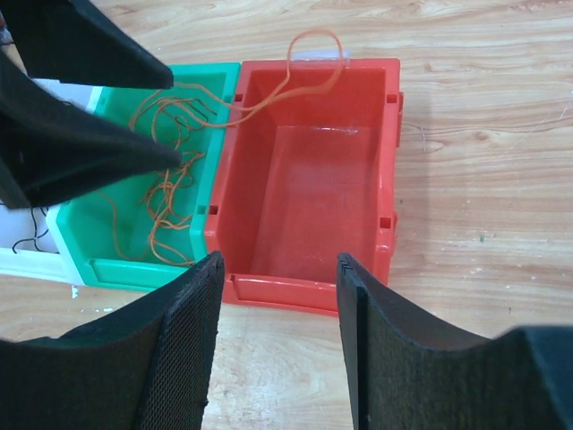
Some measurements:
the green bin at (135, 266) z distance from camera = 29.8 cm
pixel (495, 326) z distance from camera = 26.7 cm
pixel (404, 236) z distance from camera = 30.4 cm
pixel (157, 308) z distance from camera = 9.1 cm
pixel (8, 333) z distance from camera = 36.1 cm
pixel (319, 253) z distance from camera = 31.3 cm
